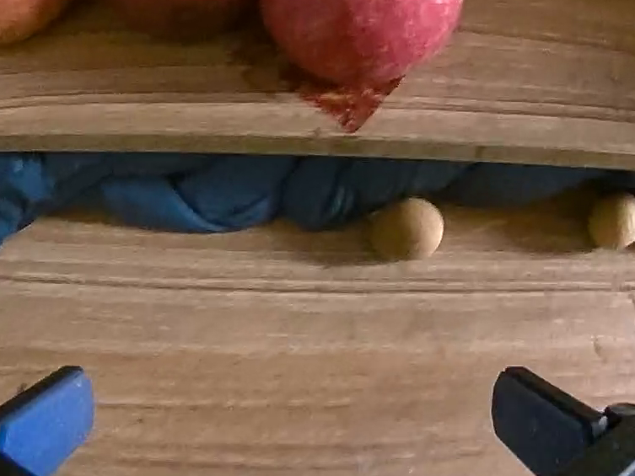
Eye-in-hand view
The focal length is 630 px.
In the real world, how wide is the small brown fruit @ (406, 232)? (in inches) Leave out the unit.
1.2

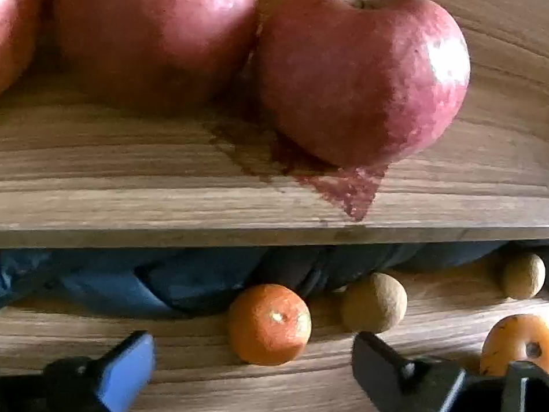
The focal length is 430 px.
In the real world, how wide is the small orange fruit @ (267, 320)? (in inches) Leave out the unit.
1.3

